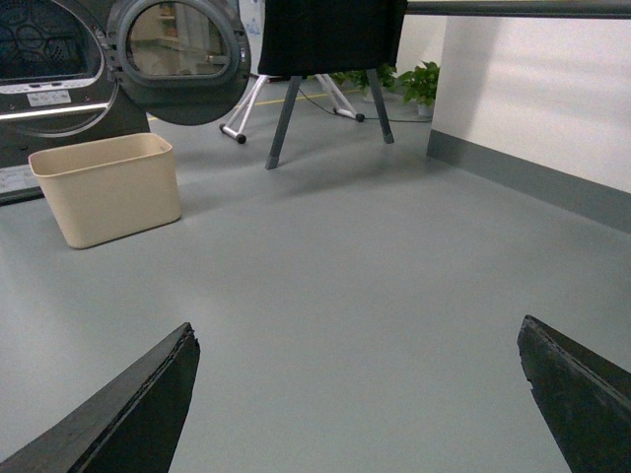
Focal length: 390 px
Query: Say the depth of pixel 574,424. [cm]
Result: About 8.1 centimetres
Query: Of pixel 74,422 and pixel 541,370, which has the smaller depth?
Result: Pixel 74,422
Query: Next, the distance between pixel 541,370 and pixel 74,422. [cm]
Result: About 9.5 centimetres
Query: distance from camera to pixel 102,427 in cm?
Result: About 6.6 centimetres
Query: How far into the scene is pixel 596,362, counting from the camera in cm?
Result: About 7.9 centimetres
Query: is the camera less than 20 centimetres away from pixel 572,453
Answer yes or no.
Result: Yes
